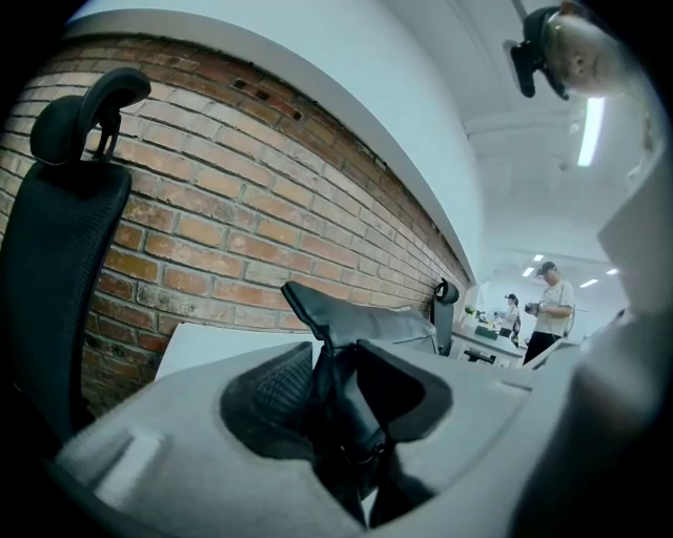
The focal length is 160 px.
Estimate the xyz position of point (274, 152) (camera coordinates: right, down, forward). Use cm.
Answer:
(-16.1, -30.0, 34.8)

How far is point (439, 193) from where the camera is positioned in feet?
2.054

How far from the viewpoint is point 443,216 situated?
0.754 meters

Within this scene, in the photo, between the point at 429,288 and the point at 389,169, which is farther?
the point at 429,288

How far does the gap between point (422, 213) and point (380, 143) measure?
1.736ft

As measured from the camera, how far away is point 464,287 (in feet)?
6.282

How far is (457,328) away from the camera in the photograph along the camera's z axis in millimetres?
1237

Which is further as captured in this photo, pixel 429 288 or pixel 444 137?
pixel 429 288

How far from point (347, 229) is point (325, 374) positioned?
476mm

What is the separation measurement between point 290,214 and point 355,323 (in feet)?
1.200

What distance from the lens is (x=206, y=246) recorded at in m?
0.297

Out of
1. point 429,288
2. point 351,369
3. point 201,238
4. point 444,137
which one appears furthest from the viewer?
point 429,288

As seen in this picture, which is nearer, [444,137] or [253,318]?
[253,318]

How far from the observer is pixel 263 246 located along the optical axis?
1.232 feet

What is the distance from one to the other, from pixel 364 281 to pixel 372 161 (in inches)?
18.84

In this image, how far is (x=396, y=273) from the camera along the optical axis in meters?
0.746

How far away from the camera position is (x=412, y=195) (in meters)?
0.748

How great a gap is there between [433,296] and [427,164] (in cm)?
77.1

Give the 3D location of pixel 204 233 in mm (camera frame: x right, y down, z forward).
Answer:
(-294, -74, 290)

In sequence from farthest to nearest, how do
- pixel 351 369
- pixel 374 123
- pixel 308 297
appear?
1. pixel 374 123
2. pixel 308 297
3. pixel 351 369

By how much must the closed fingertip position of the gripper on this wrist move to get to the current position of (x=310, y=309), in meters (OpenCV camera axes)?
(-0.026, -0.023, 0.001)

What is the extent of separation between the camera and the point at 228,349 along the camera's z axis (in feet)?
1.046

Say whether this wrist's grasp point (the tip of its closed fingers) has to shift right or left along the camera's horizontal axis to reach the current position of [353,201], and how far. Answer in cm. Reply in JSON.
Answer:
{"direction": "right", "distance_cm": 5.3}

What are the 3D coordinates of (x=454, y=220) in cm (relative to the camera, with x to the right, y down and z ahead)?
(70.5, -27.9, 79.6)

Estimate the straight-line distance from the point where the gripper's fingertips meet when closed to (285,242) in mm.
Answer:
352

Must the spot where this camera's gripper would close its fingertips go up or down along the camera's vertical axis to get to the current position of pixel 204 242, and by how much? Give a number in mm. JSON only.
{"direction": "up", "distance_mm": 109}

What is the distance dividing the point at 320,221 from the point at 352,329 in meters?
0.397
